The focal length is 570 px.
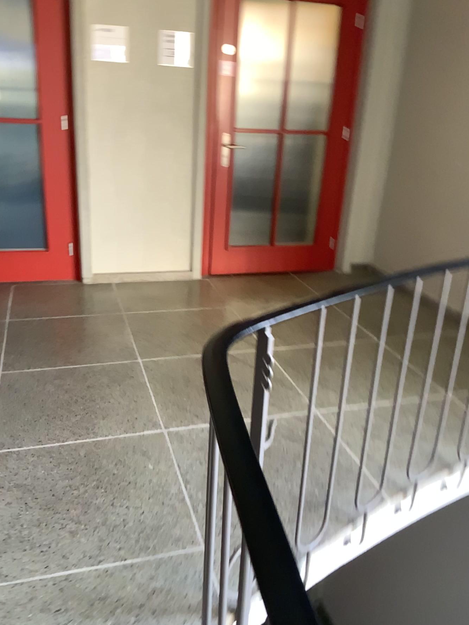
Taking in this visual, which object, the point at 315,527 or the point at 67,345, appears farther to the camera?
the point at 67,345

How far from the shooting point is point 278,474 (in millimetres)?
2205

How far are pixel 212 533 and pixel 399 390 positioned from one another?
1254 millimetres

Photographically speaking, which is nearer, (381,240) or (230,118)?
(230,118)

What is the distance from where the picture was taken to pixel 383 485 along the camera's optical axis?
224 centimetres

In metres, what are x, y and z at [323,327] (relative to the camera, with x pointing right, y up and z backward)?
(0.38, -0.06, -2.43)

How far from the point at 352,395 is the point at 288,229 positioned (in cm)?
252

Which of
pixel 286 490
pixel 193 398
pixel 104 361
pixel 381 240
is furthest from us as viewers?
pixel 381 240

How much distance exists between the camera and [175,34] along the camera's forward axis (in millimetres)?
3697

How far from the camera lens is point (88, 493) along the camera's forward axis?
6.68 feet

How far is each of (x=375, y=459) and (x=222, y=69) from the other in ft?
9.31

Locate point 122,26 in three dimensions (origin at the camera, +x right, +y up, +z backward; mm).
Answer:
(-713, 1822, -3584)

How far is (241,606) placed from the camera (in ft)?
4.04

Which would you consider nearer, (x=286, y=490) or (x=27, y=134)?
(x=286, y=490)

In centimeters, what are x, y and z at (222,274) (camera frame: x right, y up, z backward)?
(-9, 30, -447)

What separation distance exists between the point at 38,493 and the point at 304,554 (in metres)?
0.95

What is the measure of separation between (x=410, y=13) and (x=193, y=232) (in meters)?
2.23

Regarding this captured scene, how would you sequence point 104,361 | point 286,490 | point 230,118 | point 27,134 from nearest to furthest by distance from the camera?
1. point 286,490
2. point 104,361
3. point 27,134
4. point 230,118

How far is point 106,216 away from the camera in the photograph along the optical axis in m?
4.01

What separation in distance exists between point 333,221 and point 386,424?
8.02 ft

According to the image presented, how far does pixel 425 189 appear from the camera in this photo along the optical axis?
4063mm

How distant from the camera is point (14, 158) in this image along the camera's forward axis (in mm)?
3736

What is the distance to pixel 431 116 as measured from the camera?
3979mm
